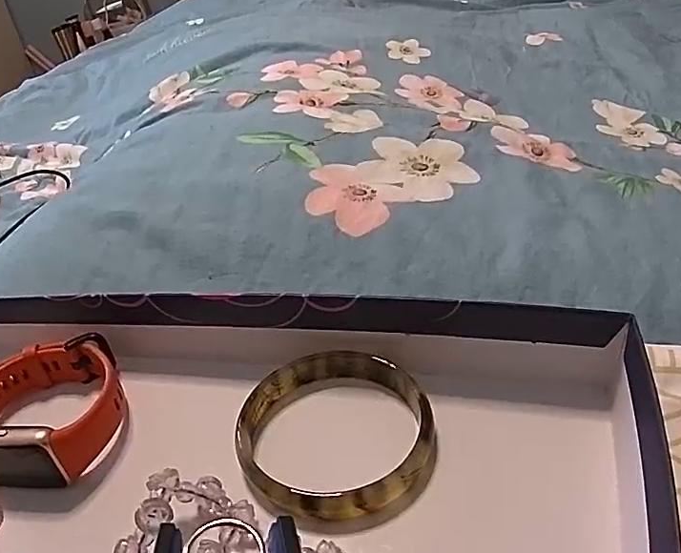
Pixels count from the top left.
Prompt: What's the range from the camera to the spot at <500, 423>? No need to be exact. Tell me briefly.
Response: The spot at <500, 423> is at a depth of 18 cm.

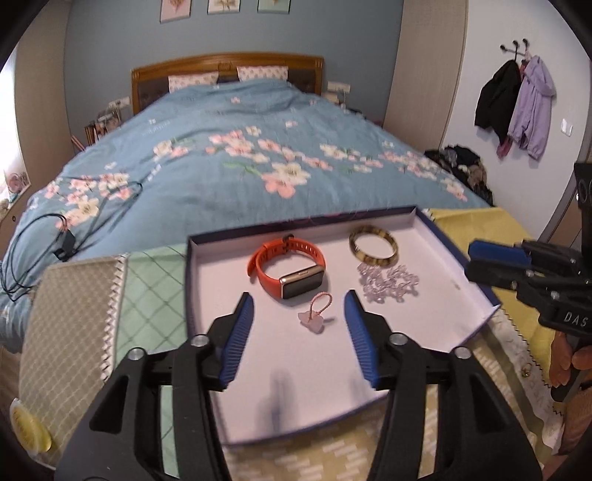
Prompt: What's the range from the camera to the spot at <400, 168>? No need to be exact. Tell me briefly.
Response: The spot at <400, 168> is at a depth of 70 cm.

